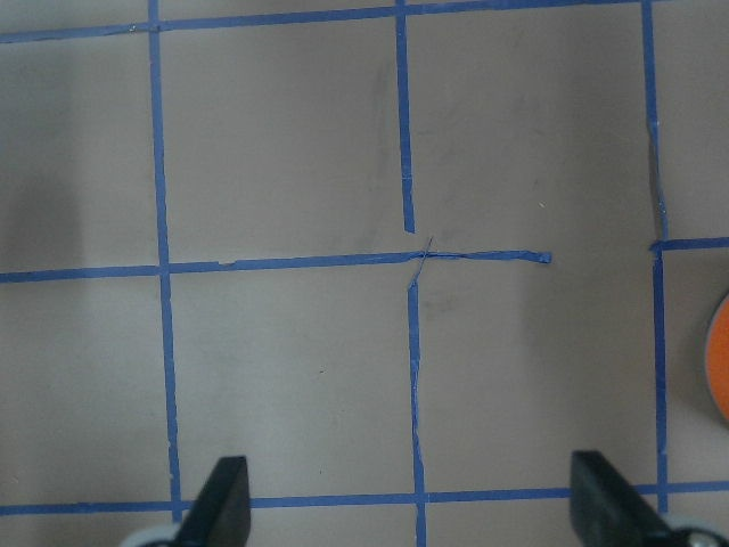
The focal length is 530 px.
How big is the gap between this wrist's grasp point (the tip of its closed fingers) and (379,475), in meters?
0.39

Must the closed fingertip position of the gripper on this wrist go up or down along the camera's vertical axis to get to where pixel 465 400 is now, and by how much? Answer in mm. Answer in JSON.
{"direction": "down", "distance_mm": 65}

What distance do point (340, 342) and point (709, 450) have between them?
373 millimetres

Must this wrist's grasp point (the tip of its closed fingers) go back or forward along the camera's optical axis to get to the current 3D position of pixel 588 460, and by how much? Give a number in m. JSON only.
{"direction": "back", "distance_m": 0.024}

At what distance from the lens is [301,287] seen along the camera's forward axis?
51.7cm

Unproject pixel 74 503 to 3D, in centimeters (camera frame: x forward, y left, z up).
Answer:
(52.9, 29.3, -23.0)

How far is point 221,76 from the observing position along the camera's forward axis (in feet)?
1.69

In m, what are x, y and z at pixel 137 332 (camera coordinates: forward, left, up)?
(0.523, 0.226, -0.057)

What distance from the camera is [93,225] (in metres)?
0.52

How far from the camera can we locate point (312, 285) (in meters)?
0.52

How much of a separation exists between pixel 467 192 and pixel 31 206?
430 millimetres

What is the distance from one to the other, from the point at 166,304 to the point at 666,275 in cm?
48.6

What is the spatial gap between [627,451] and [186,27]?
1.950 ft

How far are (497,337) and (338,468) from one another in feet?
0.66

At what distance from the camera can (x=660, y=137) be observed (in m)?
0.50

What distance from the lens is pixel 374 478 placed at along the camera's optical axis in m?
0.52

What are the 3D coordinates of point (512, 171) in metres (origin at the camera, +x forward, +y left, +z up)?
(0.508, -0.140, 0.099)

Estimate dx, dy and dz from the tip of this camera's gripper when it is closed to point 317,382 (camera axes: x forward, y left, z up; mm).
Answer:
(358, 60, -48)

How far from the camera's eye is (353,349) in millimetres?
517

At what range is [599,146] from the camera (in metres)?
0.51

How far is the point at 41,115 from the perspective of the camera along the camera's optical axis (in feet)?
1.71

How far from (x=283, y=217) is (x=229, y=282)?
0.08 metres
